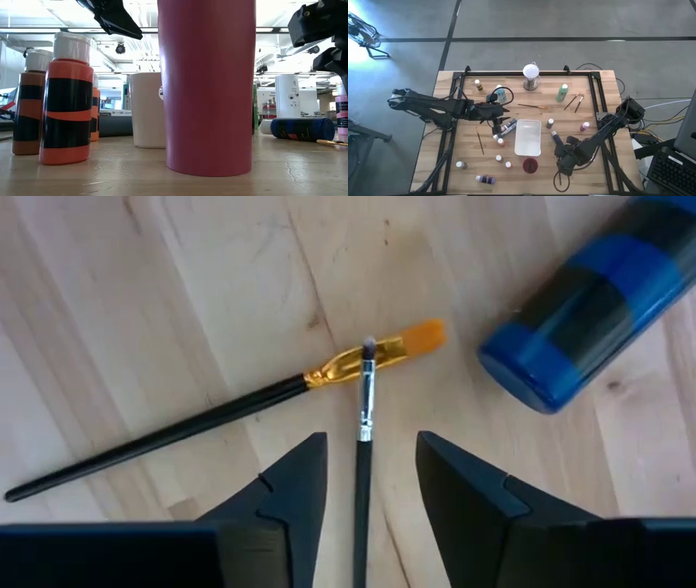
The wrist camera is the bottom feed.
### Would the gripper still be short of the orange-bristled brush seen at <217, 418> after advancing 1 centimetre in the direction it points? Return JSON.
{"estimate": true}

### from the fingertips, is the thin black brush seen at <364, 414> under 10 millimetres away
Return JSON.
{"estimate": false}

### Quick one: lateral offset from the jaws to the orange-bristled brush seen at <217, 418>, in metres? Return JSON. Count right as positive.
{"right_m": -0.059}

